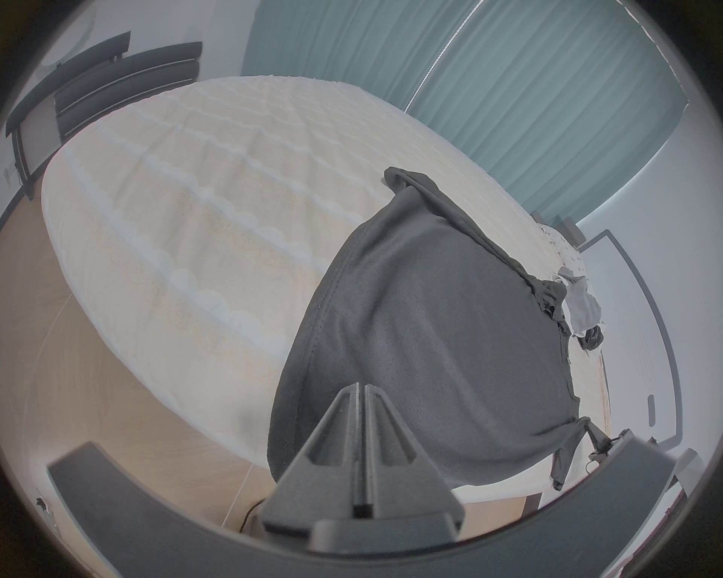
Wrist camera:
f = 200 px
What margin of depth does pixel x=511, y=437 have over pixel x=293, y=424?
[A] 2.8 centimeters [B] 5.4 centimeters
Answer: B
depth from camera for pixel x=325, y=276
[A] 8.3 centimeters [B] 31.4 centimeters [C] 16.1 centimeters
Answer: C
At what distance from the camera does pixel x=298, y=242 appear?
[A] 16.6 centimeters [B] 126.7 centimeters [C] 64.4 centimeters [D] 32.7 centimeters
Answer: A
